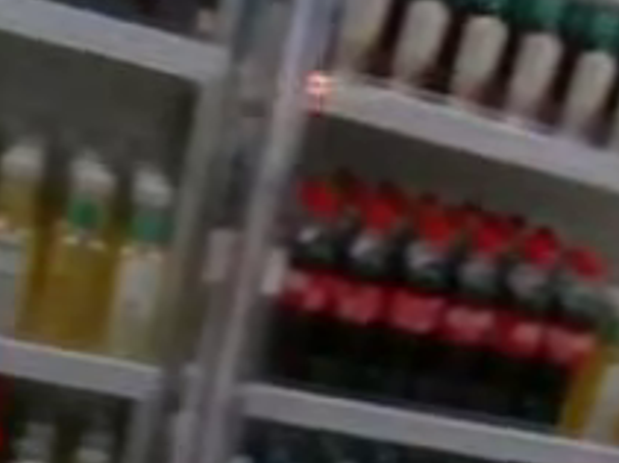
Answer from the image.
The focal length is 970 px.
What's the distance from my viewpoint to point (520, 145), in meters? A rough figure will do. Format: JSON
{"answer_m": 1.16}
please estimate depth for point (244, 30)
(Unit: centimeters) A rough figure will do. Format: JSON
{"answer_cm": 105}
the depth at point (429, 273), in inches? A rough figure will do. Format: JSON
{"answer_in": 46}
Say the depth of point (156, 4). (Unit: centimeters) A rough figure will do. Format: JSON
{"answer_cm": 109}
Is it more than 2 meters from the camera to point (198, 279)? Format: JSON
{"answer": false}
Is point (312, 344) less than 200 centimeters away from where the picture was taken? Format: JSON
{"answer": true}
